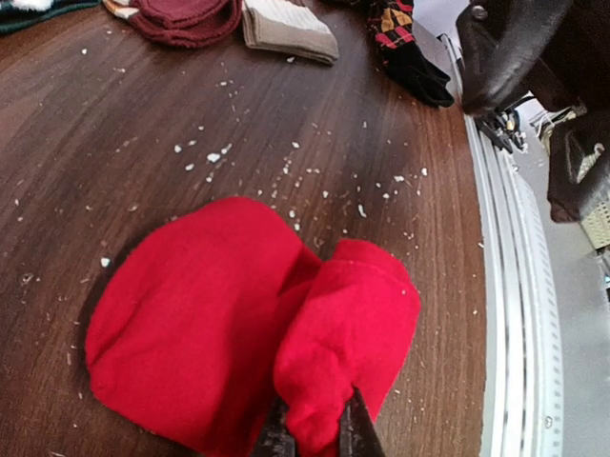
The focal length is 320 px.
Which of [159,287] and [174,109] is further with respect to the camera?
[174,109]

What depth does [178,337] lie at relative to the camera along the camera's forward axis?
0.080 m

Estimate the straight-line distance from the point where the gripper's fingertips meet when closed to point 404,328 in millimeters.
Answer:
37

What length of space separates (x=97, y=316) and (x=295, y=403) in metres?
0.057

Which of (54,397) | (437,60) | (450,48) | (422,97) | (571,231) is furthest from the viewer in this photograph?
(450,48)

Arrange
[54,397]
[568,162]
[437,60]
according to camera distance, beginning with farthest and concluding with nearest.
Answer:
[437,60], [568,162], [54,397]

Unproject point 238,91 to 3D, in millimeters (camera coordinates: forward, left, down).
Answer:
(149, 38, -74)

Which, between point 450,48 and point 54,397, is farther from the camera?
point 450,48

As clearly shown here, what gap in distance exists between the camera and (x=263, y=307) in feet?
0.326

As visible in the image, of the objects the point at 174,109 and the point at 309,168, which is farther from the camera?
the point at 309,168

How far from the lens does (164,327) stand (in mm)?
79

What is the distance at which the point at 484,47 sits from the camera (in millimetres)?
94

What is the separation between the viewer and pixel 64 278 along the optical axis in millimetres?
79

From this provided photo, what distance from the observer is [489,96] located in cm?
7.6

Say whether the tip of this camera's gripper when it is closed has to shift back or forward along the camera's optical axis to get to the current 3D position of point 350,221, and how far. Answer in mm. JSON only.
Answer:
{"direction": "forward", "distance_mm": 57}

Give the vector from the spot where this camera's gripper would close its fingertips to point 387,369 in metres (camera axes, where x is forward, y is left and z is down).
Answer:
(0.001, -0.022, -0.010)

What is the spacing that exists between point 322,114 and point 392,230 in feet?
0.252

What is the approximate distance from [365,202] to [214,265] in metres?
0.092

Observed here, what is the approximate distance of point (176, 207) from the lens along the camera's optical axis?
0.109 meters

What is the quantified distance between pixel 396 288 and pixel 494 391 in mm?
128

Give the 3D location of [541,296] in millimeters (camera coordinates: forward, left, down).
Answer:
(238, -207, 54)

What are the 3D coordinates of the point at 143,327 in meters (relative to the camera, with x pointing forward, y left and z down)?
(0.076, 0.046, 0.024)

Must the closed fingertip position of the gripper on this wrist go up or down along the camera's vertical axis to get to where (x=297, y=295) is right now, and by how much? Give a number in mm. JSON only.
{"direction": "up", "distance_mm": 33}

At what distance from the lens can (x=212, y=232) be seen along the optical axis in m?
0.097

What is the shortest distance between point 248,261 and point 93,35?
0.145m

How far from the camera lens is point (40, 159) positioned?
0.282ft

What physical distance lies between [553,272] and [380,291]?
0.975 feet
